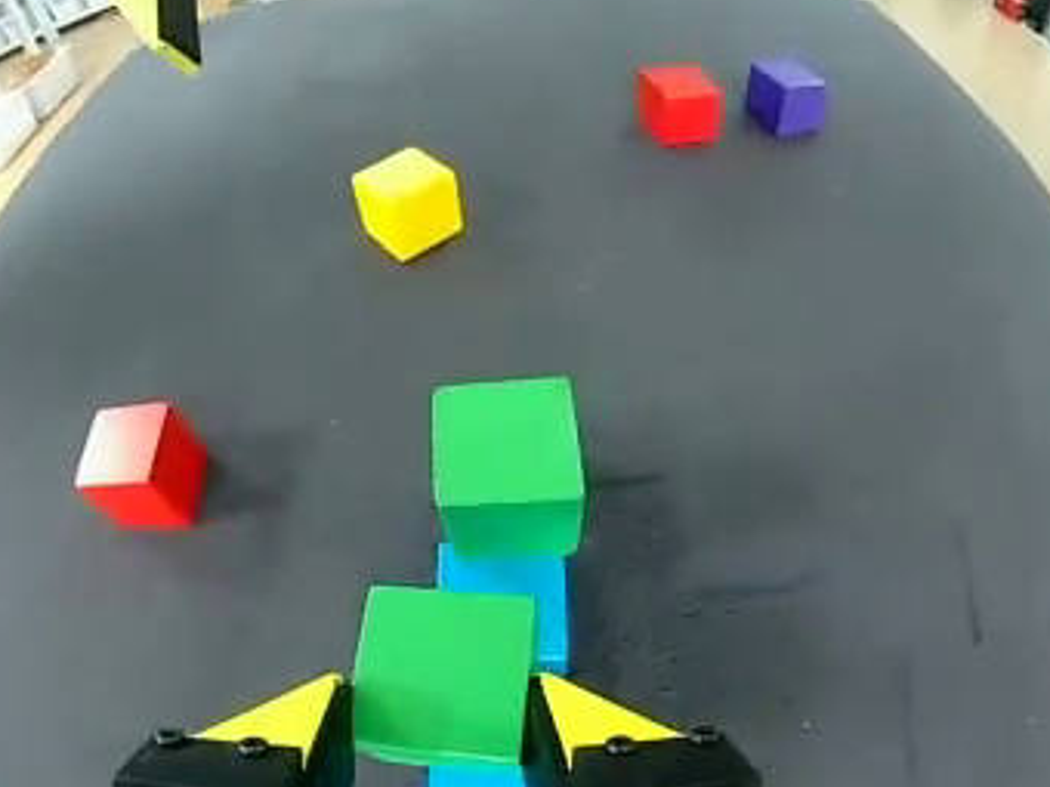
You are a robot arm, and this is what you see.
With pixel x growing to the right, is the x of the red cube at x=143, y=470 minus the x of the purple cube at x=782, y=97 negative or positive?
Negative
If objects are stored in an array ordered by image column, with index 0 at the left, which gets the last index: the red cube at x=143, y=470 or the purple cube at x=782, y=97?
The purple cube
